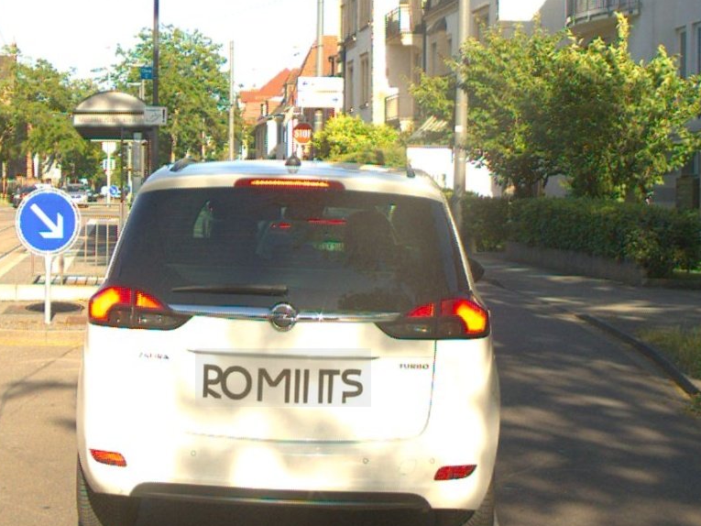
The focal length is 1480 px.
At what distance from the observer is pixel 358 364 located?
592cm

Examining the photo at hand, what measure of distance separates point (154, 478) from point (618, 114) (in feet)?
77.4

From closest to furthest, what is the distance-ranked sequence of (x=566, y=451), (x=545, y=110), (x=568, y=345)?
(x=566, y=451)
(x=568, y=345)
(x=545, y=110)

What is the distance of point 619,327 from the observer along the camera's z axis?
56.2 ft

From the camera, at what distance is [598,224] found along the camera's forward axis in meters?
25.8

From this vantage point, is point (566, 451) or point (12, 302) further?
point (12, 302)

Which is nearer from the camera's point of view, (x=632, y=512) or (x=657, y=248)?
(x=632, y=512)

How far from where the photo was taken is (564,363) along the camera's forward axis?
550 inches

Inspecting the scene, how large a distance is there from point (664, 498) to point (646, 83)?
22408 mm

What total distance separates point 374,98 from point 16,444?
5911 cm

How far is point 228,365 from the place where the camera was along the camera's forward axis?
233 inches

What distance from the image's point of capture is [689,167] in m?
35.3

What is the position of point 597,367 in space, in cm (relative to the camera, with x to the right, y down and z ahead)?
(222, 90, 1367)

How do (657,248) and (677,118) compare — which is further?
(677,118)

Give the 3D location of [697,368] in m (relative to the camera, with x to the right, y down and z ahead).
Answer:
(2.96, 0.85, 13.03)

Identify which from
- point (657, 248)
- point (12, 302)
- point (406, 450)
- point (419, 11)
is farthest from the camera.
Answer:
point (419, 11)

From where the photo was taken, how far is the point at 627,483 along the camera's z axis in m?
8.27

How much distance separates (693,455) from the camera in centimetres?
937

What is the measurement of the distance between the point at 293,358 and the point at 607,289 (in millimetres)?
18062

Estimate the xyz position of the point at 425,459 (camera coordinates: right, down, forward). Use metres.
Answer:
(0.29, 0.72, 5.84)

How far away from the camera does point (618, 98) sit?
93.6ft

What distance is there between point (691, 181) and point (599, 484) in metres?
25.8

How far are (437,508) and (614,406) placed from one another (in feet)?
17.1
